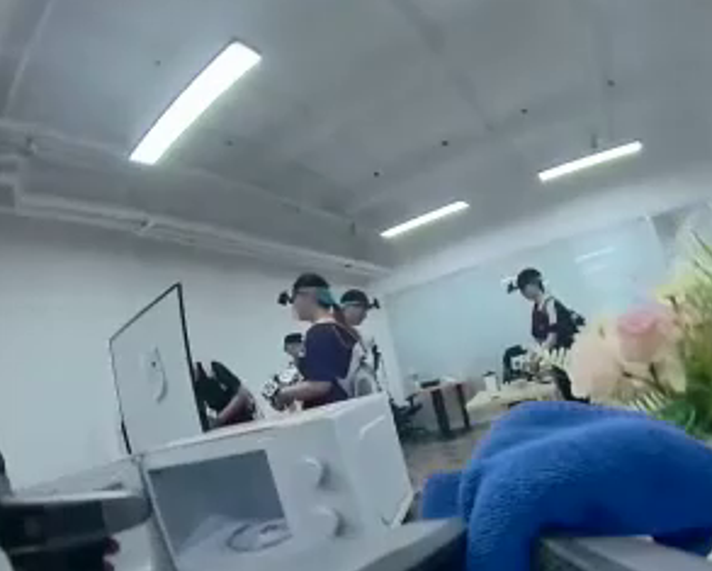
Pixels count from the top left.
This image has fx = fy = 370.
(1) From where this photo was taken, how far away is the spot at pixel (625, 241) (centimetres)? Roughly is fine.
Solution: Approx. 400cm.
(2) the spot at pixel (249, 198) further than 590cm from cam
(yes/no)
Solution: No.
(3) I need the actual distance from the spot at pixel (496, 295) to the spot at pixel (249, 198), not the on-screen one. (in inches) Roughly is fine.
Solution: Approx. 132in.
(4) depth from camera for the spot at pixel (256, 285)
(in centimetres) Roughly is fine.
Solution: Approx. 467cm.
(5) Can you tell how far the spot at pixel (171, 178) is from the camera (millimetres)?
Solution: Approx. 3849mm.
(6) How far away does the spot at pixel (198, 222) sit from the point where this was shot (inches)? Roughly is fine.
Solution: Approx. 160in.
